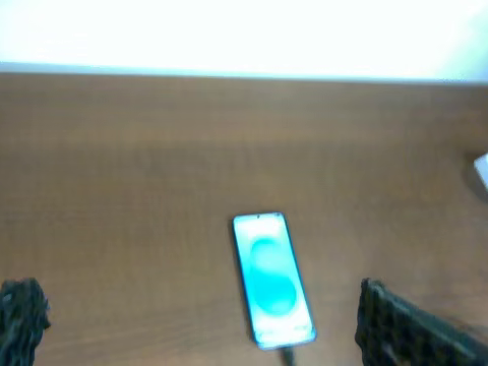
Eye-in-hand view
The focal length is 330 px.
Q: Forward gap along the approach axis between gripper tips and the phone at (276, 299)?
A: 228 millimetres.
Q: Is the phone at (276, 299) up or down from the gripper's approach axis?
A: Down.
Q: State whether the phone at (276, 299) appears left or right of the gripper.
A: Right.
